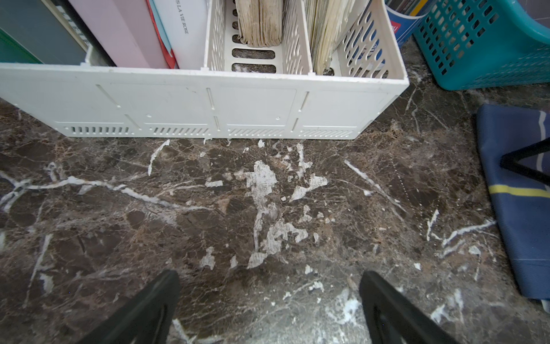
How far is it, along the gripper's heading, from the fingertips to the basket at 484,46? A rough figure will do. 0.19 metres
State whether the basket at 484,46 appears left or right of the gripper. right
